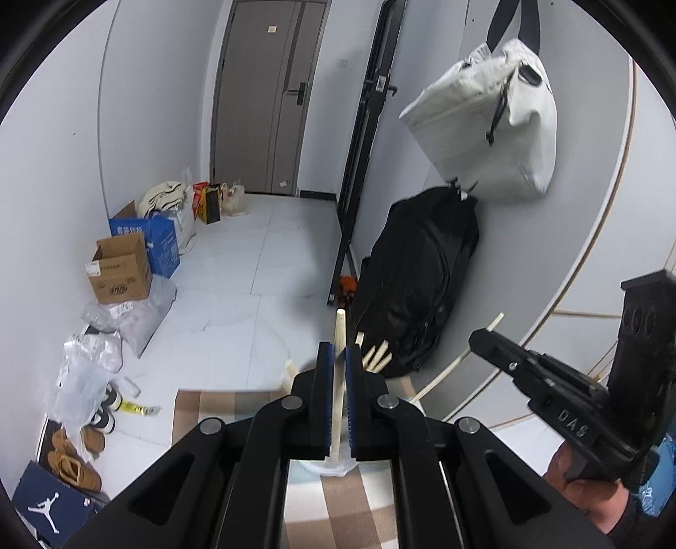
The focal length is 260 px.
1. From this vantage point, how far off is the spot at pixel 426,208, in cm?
The spot at pixel 426,208 sits about 45.3 centimeters away.
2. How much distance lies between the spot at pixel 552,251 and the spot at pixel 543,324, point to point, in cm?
Around 12.3 centimeters.
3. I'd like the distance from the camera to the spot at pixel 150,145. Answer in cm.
The spot at pixel 150,145 sits about 107.5 centimeters away.
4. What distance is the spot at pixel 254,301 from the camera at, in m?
About 1.193 meters from the camera.
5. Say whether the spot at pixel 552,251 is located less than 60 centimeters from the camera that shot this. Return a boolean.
True
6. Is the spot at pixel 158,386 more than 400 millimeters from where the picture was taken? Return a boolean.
True
